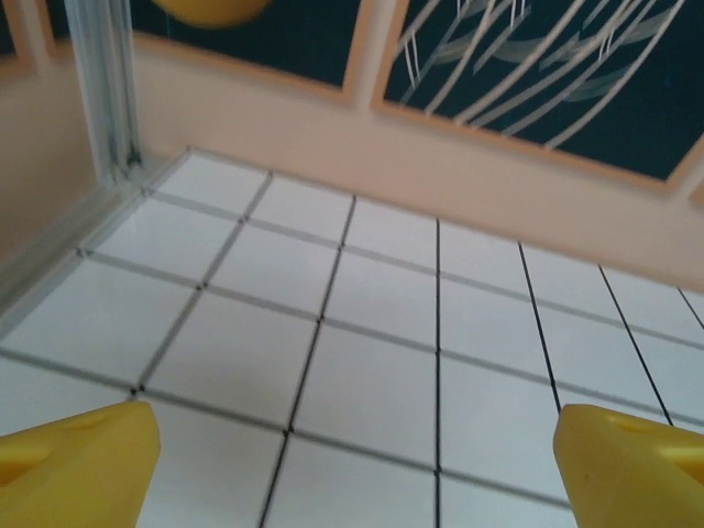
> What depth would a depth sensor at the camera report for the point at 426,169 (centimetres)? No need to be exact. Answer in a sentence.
From the viewpoint of this photo, the point at 426,169 is 48 cm away.
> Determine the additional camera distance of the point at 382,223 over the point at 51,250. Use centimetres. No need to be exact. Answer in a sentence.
The additional distance from the camera to the point at 382,223, beyond the point at 51,250, is 12 cm.
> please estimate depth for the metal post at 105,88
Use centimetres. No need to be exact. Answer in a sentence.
Relative to the camera, the metal post at 105,88 sits at a depth of 44 cm.
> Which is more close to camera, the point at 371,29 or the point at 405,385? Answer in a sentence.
When the point at 371,29 and the point at 405,385 are compared by distance to the camera, the closer is the point at 405,385.
